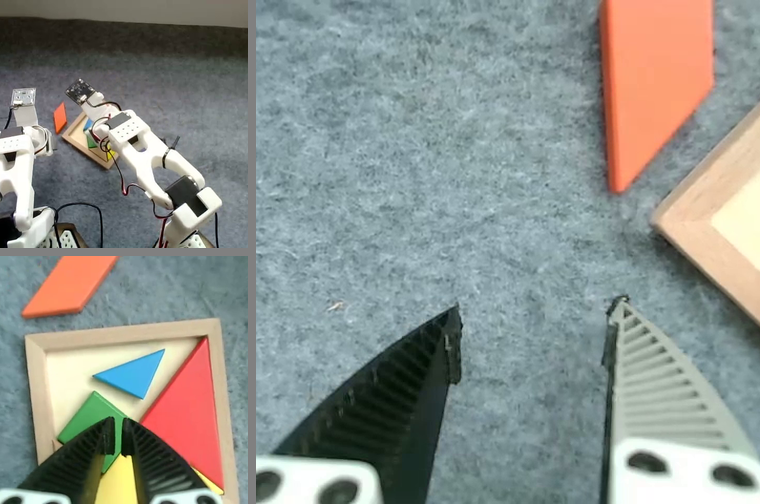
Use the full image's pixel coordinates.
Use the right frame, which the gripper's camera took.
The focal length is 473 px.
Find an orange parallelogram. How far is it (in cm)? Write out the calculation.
Position in the image: (654, 73)
Endpoints: (604, 96), (706, 95)
Size in the image = √((706 − 604)² + (96 − 95)²) = 102 px
Real size ≈ 2.5 cm
Depth = focal length × real size / size in the image = 473 × 2.5 / 102 = 11.6 cm
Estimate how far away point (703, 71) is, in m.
0.116
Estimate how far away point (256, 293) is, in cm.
14.1
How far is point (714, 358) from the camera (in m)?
0.139
